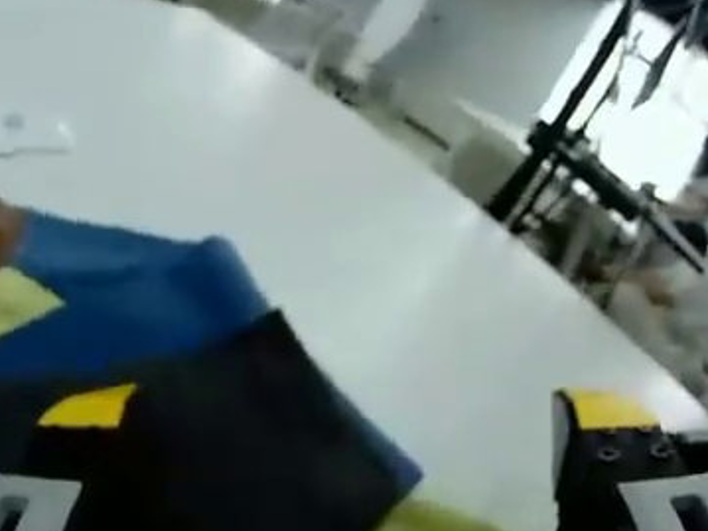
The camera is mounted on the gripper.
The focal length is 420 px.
Judging by eye, the white table at pixel [288, 170] is 33 cm from the camera.
Relative to the camera, the point at [535, 115] is deeper than the dark stand at pixel [586, 152] by 314 cm.
The dark stand at pixel [586, 152] lies at a distance from the white table at pixel [288, 170] of about 44 cm.
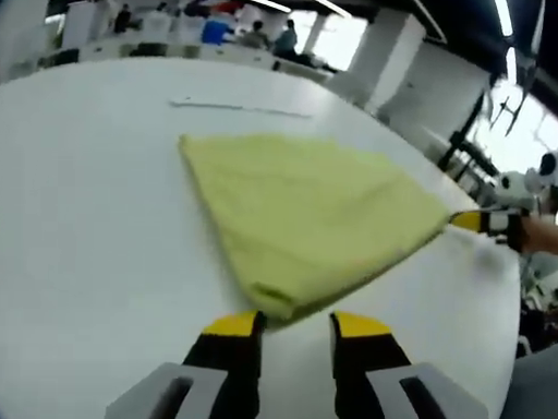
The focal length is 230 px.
Judging by eye, the point at [473, 182] is 153 cm from the camera.
Relative to the camera, the point at [407, 60] is deeper than the point at [486, 212] by 289 cm.
The point at [132, 366] lies at a distance from the point at [473, 182] of about 235 cm.
